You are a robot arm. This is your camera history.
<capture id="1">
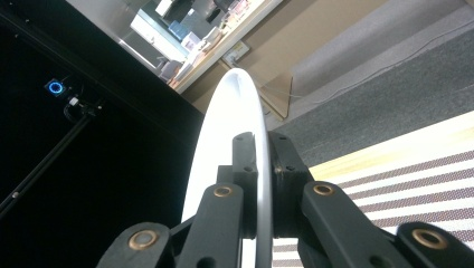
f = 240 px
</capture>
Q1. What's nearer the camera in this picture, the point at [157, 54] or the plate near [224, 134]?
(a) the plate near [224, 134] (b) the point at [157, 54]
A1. a

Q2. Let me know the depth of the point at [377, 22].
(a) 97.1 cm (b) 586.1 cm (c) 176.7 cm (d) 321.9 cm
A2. c

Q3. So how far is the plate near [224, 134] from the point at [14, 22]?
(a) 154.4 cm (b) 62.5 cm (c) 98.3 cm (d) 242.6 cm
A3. a

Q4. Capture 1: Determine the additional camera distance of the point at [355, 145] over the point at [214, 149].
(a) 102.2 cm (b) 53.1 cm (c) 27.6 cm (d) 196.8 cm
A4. a

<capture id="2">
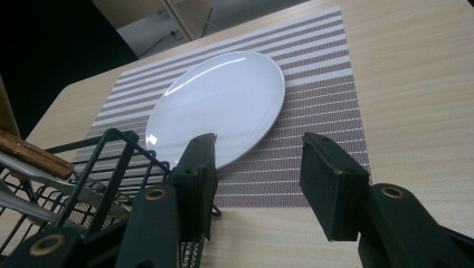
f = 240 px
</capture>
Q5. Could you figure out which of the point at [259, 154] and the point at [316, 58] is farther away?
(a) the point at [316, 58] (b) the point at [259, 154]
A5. a

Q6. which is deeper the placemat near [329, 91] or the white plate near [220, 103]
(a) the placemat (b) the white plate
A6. b

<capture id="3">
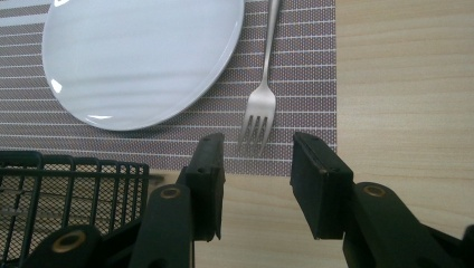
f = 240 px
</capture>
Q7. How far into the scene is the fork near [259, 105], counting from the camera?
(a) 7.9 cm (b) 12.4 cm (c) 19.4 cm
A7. c

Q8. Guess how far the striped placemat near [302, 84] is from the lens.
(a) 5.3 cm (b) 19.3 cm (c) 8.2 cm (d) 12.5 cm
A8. b

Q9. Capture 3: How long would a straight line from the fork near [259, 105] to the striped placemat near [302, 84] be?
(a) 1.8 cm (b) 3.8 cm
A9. b

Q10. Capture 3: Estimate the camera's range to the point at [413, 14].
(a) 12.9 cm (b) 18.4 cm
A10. b

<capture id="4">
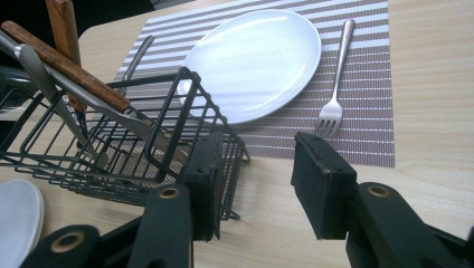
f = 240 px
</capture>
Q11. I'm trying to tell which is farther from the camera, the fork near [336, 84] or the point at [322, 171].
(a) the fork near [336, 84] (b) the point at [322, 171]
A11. a

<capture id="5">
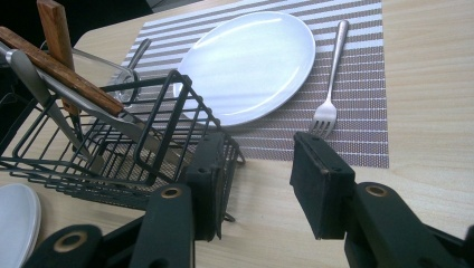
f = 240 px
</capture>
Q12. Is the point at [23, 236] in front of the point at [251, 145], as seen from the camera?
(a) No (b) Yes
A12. a

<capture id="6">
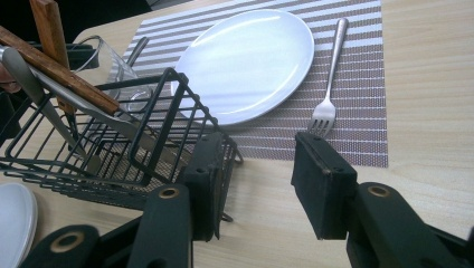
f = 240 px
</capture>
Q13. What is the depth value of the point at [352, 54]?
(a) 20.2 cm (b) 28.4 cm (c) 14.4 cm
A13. b

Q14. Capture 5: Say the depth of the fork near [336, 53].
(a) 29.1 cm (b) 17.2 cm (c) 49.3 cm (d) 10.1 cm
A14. a

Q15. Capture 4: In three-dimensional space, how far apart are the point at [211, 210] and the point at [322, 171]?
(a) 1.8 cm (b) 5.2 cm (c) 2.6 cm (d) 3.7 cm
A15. d

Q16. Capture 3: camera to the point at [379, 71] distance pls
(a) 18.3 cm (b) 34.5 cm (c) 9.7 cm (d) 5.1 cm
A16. a

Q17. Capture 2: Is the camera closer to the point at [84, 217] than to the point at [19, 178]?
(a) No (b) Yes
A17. a

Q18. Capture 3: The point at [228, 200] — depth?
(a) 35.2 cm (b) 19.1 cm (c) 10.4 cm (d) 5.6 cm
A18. b

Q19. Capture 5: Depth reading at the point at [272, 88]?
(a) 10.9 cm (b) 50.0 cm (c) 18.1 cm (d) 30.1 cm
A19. d

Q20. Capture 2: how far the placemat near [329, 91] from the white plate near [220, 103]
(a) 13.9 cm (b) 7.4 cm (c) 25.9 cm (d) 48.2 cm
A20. a

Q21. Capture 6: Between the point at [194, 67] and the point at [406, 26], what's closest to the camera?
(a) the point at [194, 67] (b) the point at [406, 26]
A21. b

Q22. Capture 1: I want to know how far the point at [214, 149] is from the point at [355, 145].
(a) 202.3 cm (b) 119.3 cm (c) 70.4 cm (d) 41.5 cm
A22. b

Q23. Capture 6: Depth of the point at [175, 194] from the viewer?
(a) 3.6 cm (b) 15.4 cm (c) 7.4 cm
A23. c

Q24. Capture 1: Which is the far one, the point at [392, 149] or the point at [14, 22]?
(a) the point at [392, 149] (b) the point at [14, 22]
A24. b

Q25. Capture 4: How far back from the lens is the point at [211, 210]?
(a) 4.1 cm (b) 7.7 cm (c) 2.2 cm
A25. b

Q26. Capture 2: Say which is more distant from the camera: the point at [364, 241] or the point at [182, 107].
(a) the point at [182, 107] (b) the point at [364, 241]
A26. a

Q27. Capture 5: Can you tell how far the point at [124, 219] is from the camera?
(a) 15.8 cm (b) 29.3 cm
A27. b

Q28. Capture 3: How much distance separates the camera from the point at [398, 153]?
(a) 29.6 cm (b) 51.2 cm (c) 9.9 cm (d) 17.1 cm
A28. d

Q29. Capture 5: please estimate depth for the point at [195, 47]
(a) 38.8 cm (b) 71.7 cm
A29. a

